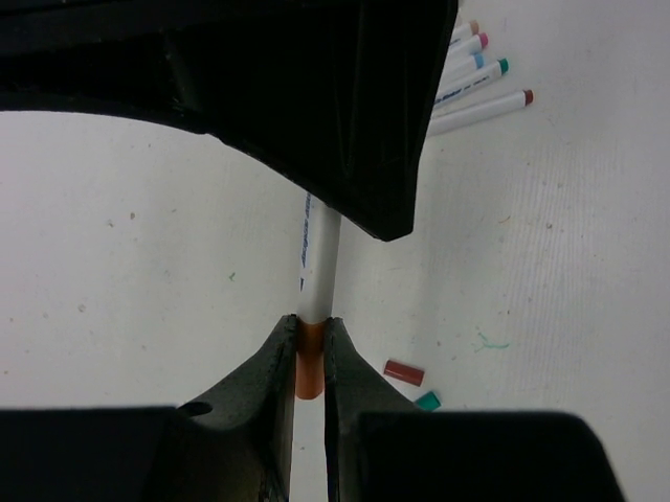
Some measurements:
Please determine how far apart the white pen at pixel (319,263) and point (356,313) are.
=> 8.2 in
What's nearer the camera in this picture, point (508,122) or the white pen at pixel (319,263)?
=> The white pen at pixel (319,263)
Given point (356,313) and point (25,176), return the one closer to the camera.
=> Point (356,313)
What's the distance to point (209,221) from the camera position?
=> 14.9 in
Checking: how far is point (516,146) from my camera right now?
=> 12.5 in
